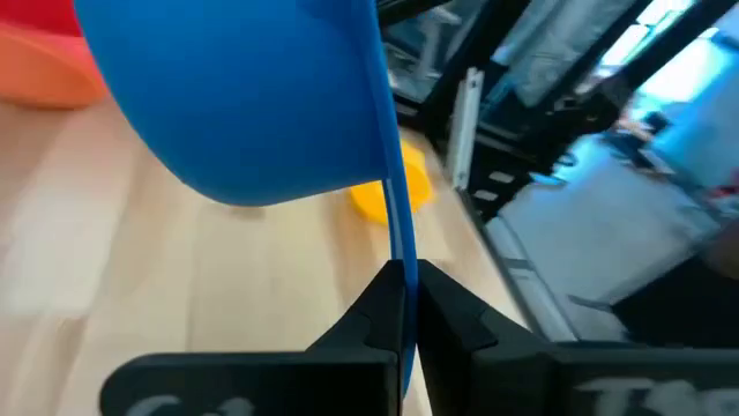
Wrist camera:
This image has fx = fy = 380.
Is the surface at <374, 93> in excess of 5 cm from the lens?
Yep
Is the surface at <80, 343> in excess of 29 cm from the lens?
Nope
Is the surface at <368, 108> in excess of 6 cm from the lens?
Yep
Is the surface at <441, 393> in excess of 10 cm from the lens?
Nope
Is the surface at <119, 43> in excess of 3.4 cm from the lens?
Yep
Is the surface at <236, 42> in excess of 4 cm from the lens?
Yep
Looking at this photo, what's the depth of the surface at <178, 272>?
Along the camera's viewing axis, the surface at <178, 272> is 20.5 cm out.
